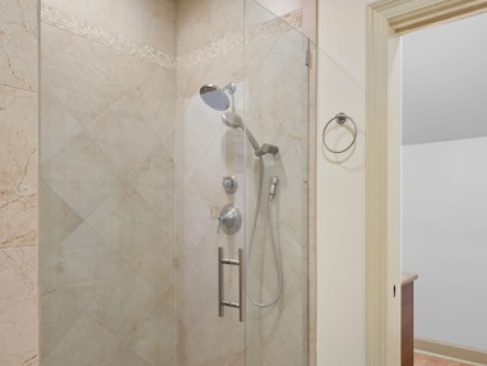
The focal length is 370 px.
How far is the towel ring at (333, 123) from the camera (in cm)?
163.0
